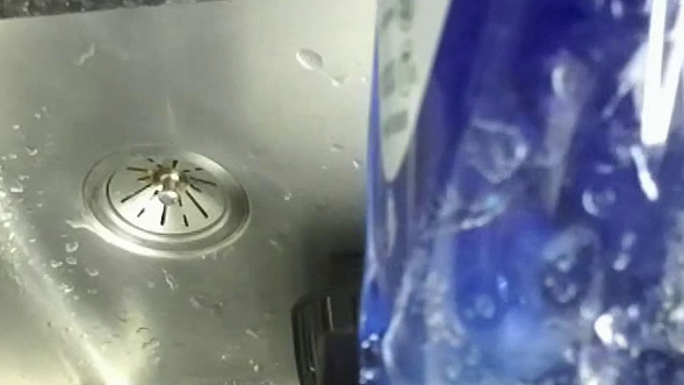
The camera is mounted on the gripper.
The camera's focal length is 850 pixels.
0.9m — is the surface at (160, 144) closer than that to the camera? Yes.
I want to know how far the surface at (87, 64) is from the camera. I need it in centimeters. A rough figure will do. 50
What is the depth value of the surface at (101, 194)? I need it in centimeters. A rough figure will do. 59
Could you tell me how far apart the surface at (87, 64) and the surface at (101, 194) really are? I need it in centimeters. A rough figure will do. 12
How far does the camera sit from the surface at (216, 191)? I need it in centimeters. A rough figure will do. 59
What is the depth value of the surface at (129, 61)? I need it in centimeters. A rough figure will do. 50
